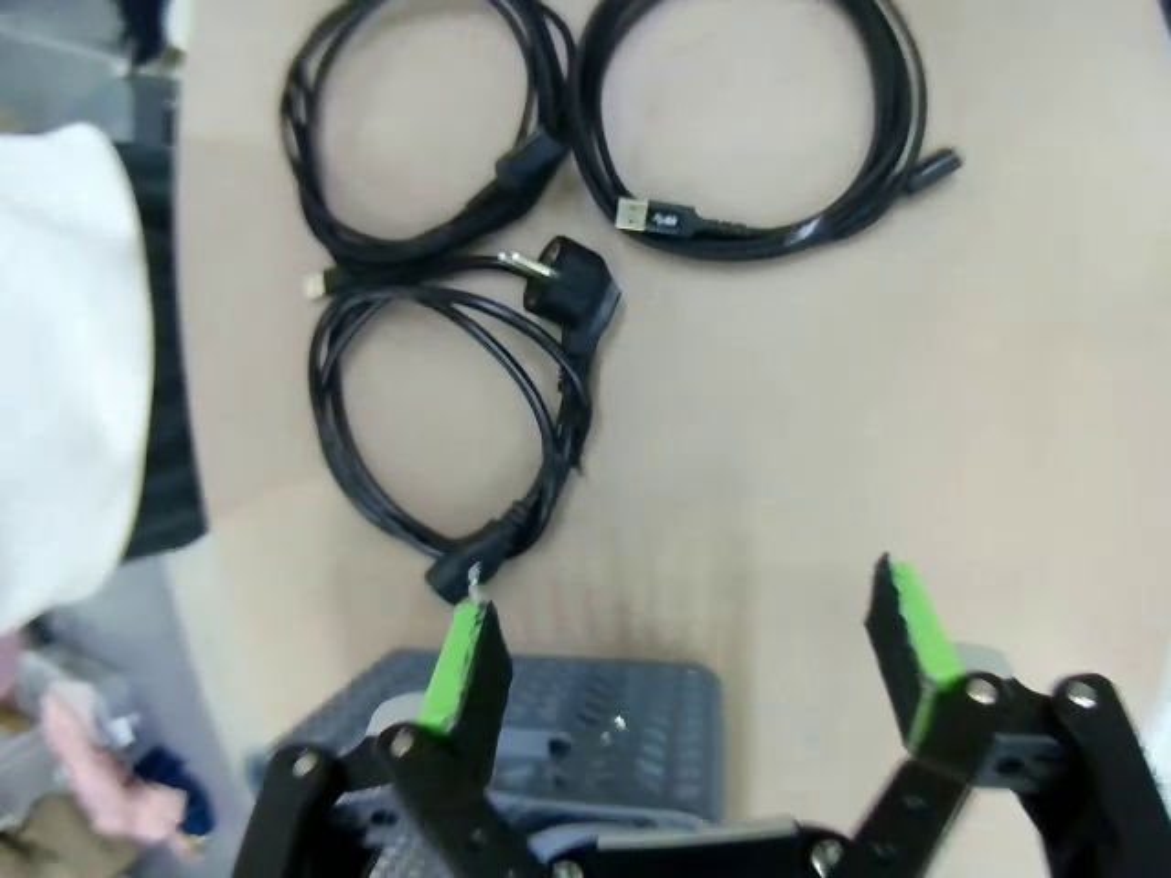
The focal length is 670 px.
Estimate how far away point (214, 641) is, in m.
1.679
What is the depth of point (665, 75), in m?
0.279
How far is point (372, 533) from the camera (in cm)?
36.0
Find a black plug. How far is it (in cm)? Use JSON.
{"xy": [575, 297], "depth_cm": 27.8}
